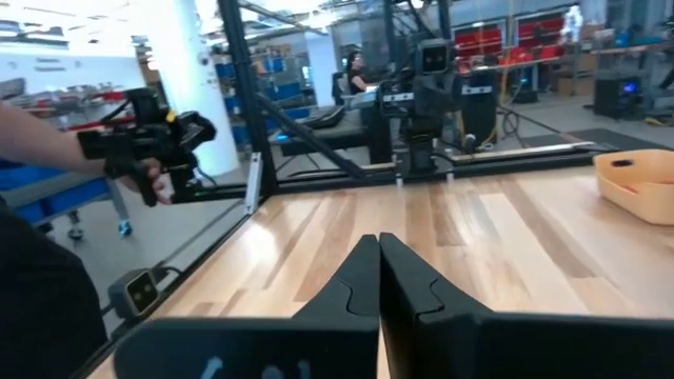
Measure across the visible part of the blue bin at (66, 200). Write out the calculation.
Real size ≈ 54.6 cm
Edges: (46, 208), (107, 185)
Size in the image = √((107 − 46)² + (208 − 185)²) = 65 px
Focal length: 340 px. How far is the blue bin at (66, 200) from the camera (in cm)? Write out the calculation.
Distance from the camera = focal length × real size / size in the image = 340 × 54.6 / 65 = 285.6 cm
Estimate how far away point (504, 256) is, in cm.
43.3
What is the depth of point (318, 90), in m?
4.720
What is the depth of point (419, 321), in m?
0.061
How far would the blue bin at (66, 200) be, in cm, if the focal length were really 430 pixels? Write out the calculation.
Distance from the camera = focal length × real size / size in the image = 430 × 54.6 / 65 = 361.2 cm
